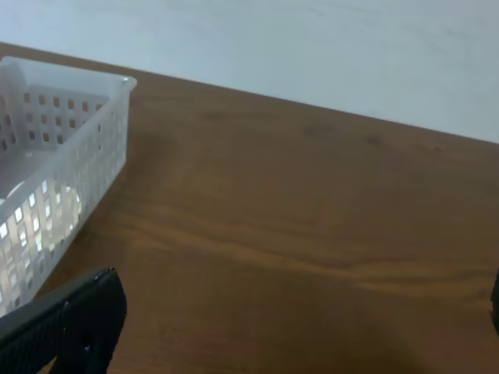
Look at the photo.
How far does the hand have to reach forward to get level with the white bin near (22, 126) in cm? 28.0
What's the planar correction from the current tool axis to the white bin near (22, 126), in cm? 27.1 left, 6.1 down
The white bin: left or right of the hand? left
